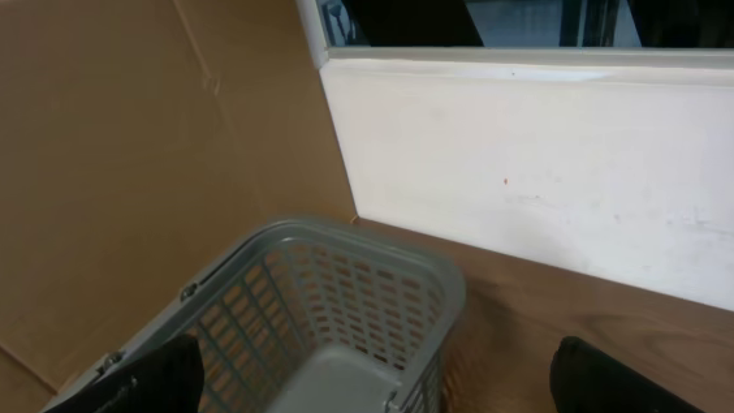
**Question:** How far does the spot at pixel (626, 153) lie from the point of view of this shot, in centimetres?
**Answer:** 57.9 cm.

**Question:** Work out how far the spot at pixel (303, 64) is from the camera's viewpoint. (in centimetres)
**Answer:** 75.6 cm.

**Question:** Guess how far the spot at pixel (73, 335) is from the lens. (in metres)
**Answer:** 0.523 m.

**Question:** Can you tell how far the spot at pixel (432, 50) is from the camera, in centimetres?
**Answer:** 68.6 cm.

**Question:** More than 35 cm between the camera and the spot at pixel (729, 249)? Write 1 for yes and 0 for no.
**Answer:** 1

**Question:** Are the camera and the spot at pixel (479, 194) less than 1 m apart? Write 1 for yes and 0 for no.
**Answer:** 1

